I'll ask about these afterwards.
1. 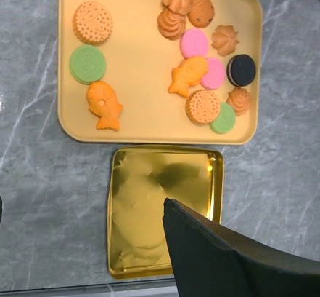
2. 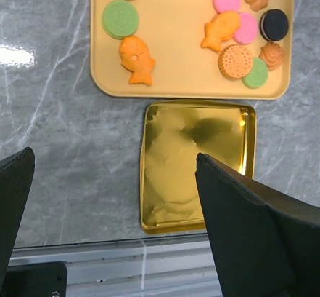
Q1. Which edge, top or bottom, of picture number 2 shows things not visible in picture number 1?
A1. bottom

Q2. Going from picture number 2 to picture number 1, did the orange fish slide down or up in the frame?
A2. down

